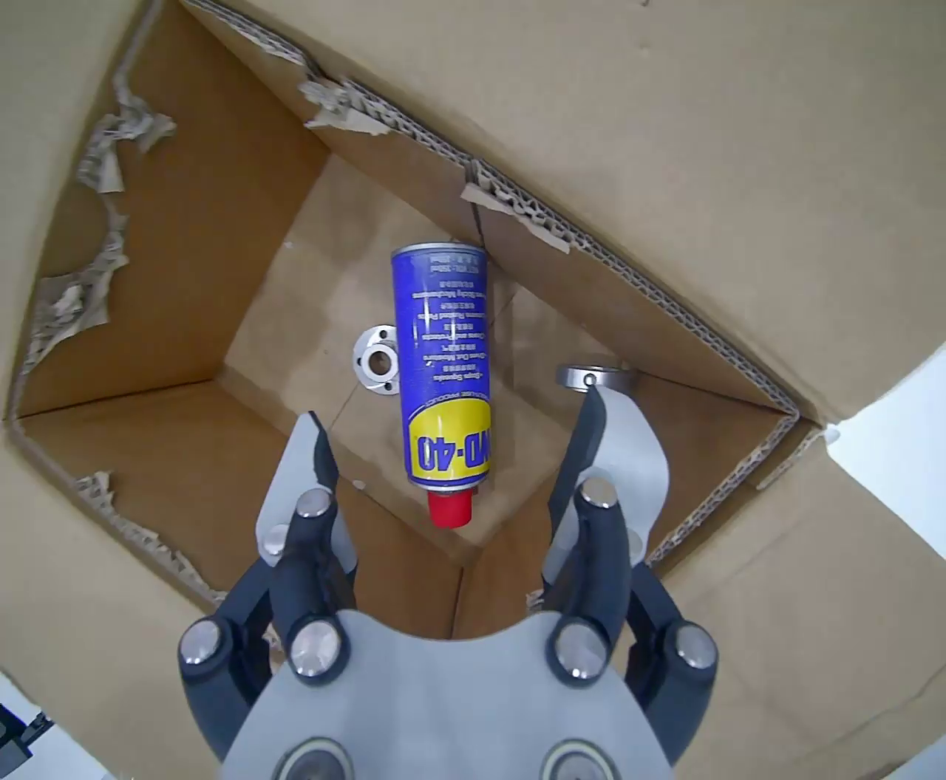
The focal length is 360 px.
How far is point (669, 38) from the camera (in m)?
0.092
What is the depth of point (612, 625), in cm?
6.3
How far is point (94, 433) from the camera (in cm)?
20.6
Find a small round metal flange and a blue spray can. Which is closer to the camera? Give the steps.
Small round metal flange: pixel (377, 362), depth ≈ 29.4 cm
Blue spray can: pixel (445, 376), depth ≈ 23.2 cm
Compare the depths: 23.2 < 29.4
Closer to the camera: blue spray can
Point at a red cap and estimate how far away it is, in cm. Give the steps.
Position in the image: (451, 509)
Edge pixels: (429, 511), (471, 508)
Size in the image = sqrt((471 - 429)^2 + (511 - 508)^2) = 42 px
Real size ≈ 3.1 cm
Distance from the camera = focal length * real size / size in the image = 360 * 3.1 / 42 = 26.6 cm
